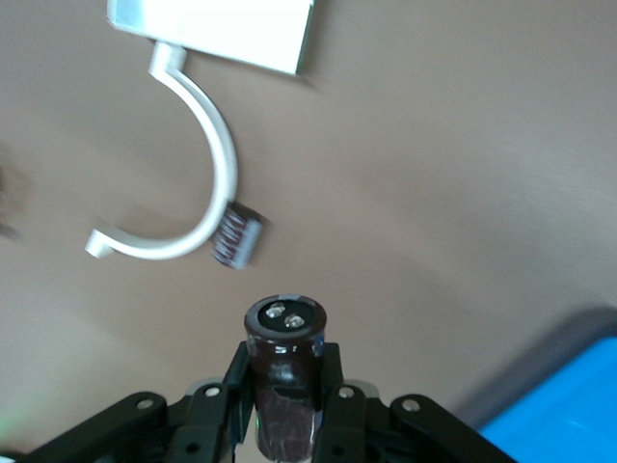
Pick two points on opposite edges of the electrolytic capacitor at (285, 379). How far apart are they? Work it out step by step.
Real span ≈ 2.4 cm
Opposite edges: (254, 379), (319, 379)
Span in pixels = 319 - 254 = 65 px
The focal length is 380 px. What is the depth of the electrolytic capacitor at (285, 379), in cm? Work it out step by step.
Depth = focal length · real span / span in pixels = 380 · 2.4 / 65 = 14.0 cm
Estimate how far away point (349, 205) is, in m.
0.313
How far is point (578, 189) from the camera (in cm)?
28.2
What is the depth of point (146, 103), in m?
0.305
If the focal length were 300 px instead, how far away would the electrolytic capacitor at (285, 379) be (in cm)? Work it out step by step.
Depth = focal length · real span / span in pixels = 300 · 2.4 / 65 = 11.1 cm
